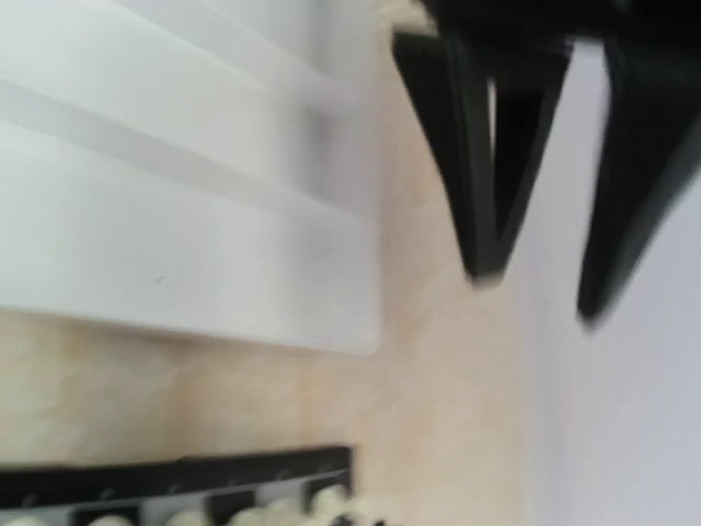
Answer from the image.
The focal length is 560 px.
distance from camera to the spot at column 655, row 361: 510 mm
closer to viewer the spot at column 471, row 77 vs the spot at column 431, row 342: the spot at column 471, row 77
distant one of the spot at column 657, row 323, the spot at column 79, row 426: the spot at column 657, row 323
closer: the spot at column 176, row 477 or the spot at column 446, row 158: the spot at column 446, row 158
